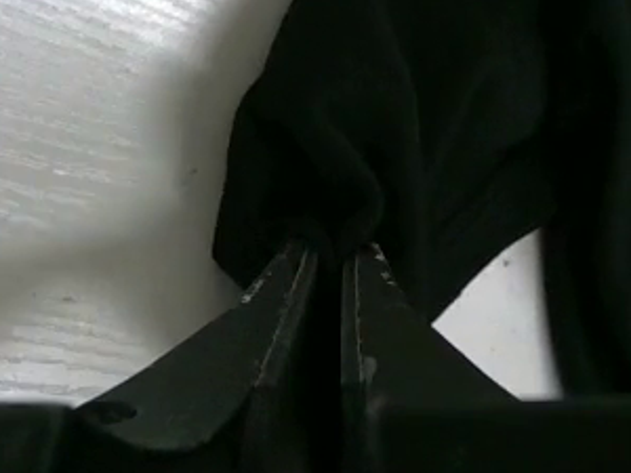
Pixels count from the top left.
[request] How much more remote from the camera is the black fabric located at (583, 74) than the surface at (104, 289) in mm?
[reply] 54 millimetres
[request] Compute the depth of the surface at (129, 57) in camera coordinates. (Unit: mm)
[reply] 144 millimetres
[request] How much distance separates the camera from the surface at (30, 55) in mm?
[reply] 134 millimetres
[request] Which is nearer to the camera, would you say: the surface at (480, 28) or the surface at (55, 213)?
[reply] the surface at (55, 213)
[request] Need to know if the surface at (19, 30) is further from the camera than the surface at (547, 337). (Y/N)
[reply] N
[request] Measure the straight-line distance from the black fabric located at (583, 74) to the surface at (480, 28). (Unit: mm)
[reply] 38 millimetres
